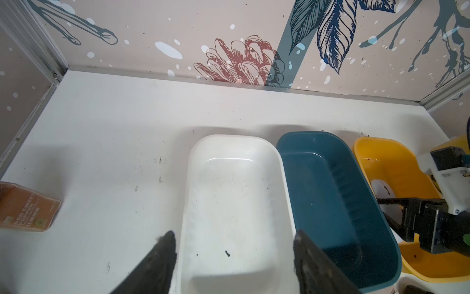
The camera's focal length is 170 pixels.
if the hand moves 9 centimetres straight ahead, does it still fall short of the dark teal plastic tub near (336,212) Answer: yes
How far away along the pointing direction is the white oblong plastic box near (237,214) from the gripper fingertips? Answer: around 15.0 centimetres
Could you work out how far sideways the hand must move to line up with the dark teal plastic tub near (336,212)? Answer: 21.0 centimetres right
How far should you strafe to line up with the white oblong plastic box near (237,214)? Answer: 0.7 centimetres right
